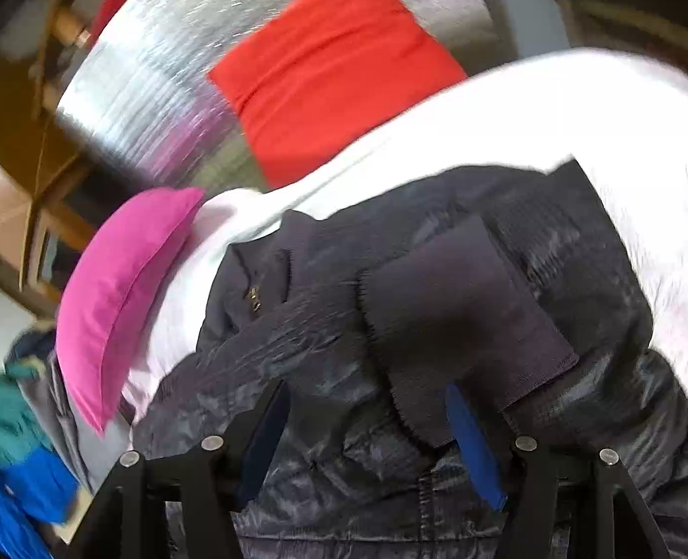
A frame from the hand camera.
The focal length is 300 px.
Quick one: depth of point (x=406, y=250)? 8.3 in
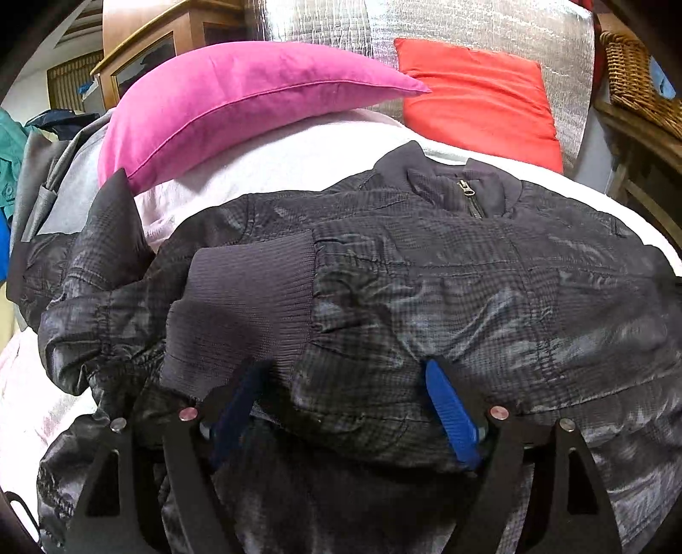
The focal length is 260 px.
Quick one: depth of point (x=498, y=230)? 5.8 in
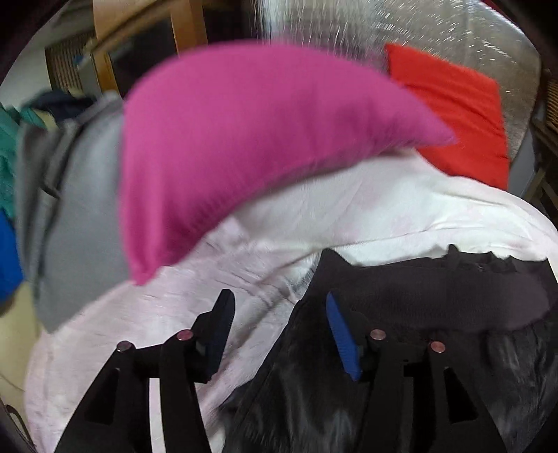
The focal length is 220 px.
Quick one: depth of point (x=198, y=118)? 4.5 in
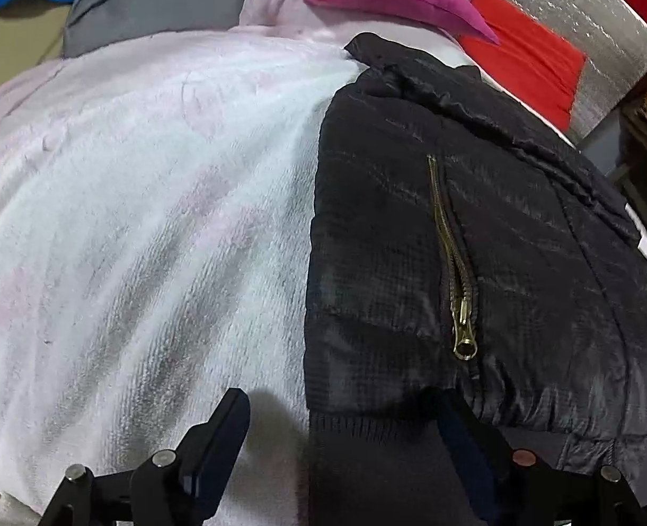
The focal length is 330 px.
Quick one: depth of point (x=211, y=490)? 2.6 in
